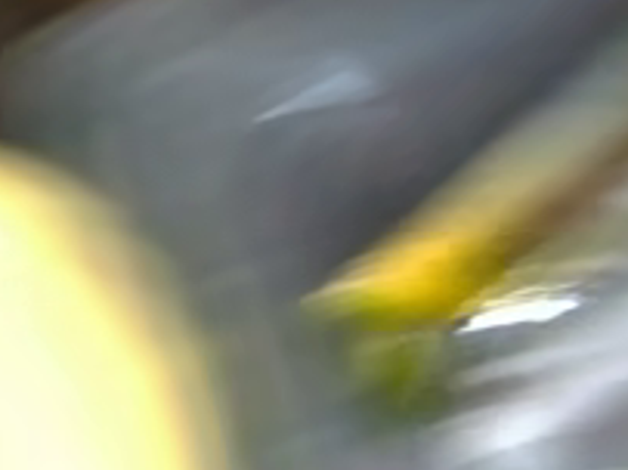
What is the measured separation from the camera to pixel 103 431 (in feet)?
0.839

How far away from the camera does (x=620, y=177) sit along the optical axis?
212 millimetres

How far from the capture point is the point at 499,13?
0.239 metres

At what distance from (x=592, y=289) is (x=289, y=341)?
0.243 feet

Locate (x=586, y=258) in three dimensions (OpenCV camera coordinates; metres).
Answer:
(0.054, 0.005, 0.210)

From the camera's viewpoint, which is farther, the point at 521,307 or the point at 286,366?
the point at 286,366

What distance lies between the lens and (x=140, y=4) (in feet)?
0.842

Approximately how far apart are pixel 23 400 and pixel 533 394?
13.3 cm

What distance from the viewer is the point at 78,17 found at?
260mm

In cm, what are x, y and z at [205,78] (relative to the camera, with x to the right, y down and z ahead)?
(-2.8, -3.9, 25.1)

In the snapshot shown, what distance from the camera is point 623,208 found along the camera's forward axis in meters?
0.210

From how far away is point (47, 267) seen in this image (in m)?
0.252

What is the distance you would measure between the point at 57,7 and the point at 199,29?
40 mm

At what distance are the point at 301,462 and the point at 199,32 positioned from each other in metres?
0.110

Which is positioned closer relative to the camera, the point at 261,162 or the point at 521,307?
the point at 521,307

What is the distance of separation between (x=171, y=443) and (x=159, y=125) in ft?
0.265

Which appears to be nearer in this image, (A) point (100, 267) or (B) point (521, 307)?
(B) point (521, 307)

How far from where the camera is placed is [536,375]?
0.214m

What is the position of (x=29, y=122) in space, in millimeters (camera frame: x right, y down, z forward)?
(-76, -30, 262)

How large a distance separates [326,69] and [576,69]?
5.7 cm

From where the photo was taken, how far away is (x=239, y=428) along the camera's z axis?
25.1cm
